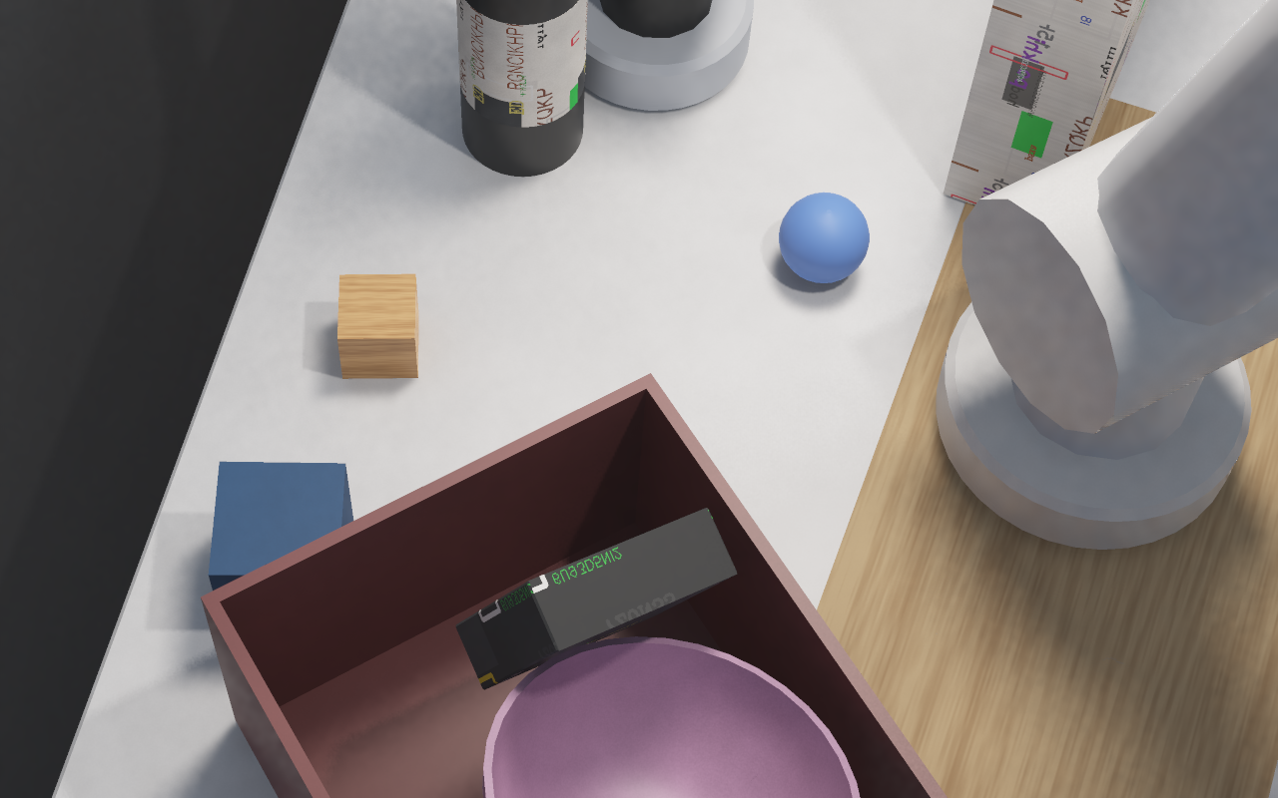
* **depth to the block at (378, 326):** 104.8cm.
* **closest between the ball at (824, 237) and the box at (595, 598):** The box.
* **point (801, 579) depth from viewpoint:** 103.1cm.
